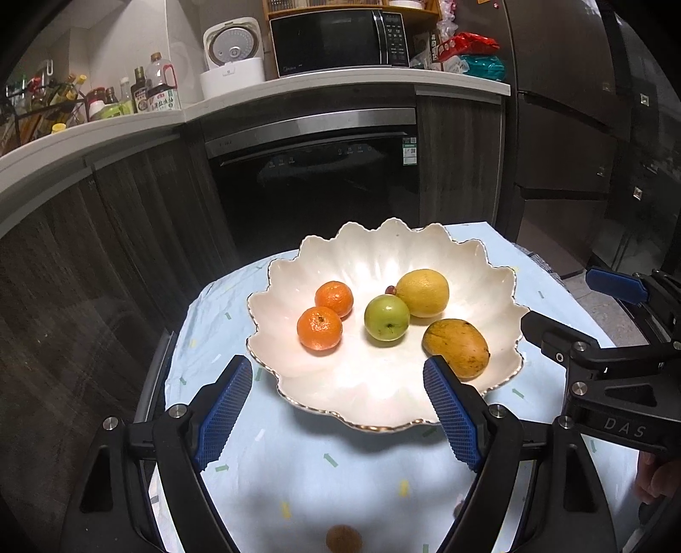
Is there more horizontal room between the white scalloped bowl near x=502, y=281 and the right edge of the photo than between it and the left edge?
no
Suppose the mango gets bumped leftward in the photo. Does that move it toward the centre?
yes
